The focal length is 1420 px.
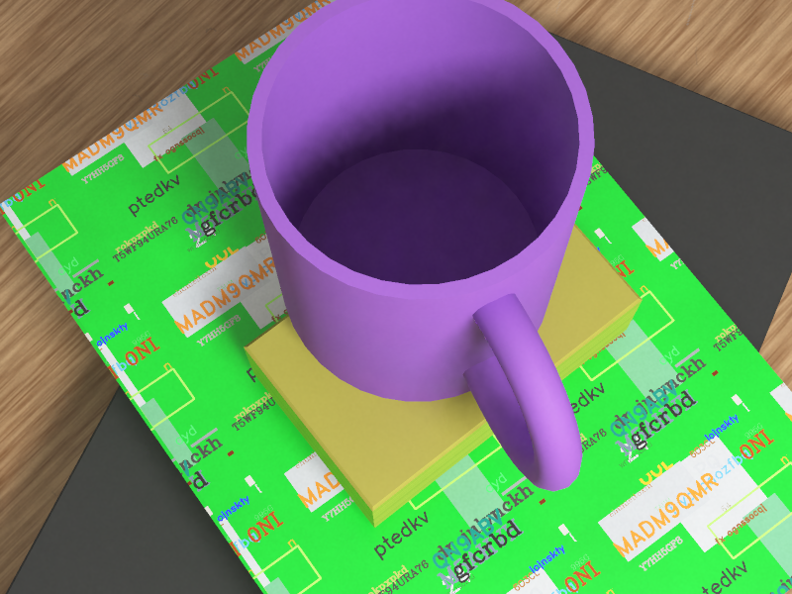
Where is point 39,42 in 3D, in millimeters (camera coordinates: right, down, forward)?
(-120, -86, 479)

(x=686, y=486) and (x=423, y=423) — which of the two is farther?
(x=686, y=486)

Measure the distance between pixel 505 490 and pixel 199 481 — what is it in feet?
0.27

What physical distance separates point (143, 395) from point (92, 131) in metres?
0.12

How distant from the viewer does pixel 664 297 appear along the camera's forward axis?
0.39 metres

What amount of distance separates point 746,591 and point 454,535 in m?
0.08

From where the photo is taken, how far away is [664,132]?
43.8cm

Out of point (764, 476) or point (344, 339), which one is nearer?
point (344, 339)

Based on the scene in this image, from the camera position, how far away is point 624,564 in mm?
371

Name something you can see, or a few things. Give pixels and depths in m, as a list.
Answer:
- mug (428, 198): 0.367 m

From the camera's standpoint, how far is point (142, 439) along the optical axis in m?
0.41

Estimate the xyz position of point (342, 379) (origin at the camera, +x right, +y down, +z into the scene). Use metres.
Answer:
(-0.013, 0.021, 0.356)

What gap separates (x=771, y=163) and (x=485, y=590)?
0.16 m

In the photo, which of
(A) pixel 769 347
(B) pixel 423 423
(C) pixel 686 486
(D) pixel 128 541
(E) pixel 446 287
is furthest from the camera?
(A) pixel 769 347

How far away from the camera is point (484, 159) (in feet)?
1.20

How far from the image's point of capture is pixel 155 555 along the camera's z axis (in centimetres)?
40.0

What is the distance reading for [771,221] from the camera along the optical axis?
0.43m

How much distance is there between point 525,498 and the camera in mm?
376
